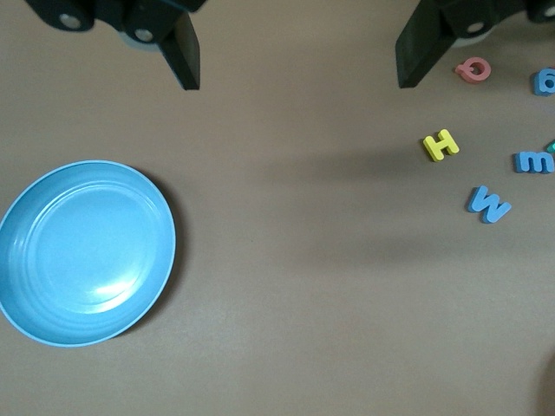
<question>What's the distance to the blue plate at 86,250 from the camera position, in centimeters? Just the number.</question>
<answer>37.3</answer>
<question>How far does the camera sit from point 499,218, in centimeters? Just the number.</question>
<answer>36.4</answer>
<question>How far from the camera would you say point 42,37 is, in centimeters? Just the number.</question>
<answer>44.8</answer>
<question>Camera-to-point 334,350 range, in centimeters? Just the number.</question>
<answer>34.5</answer>
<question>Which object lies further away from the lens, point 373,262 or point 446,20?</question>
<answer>point 373,262</answer>
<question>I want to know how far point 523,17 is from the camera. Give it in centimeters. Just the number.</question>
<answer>43.0</answer>
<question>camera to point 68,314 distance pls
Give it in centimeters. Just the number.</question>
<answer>35.6</answer>
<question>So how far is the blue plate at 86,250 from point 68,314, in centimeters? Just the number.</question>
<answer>7.0</answer>
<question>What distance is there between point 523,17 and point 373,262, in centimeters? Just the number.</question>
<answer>37.7</answer>
